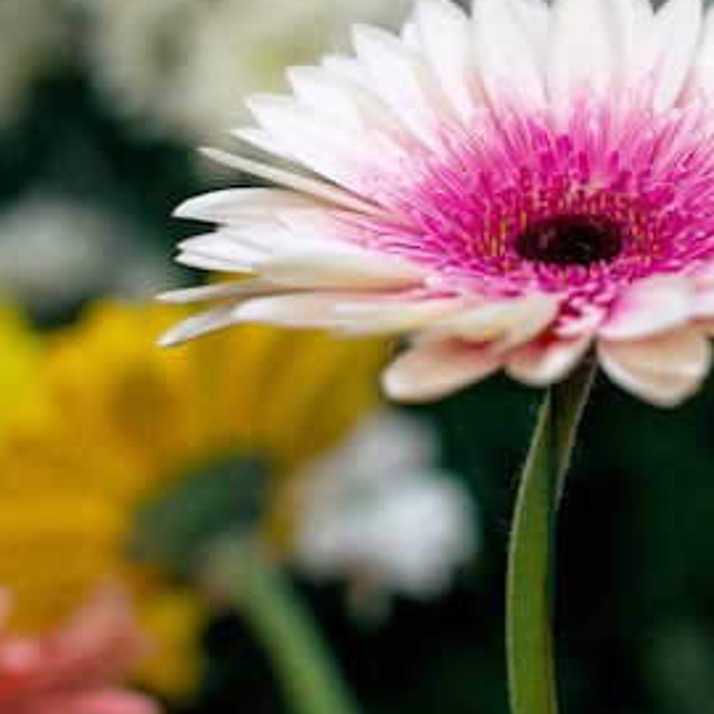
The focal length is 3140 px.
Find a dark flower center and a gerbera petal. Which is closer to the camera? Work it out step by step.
Dark flower center: pixel (569, 239), depth ≈ 39.3 cm
Gerbera petal: pixel (345, 310), depth ≈ 34.8 cm
Depths: 34.8 < 39.3
Answer: gerbera petal
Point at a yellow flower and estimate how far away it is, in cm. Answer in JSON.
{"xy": [146, 466], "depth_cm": 59.6}
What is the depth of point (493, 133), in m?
0.404
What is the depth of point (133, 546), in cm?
61.0
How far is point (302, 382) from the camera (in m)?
0.597
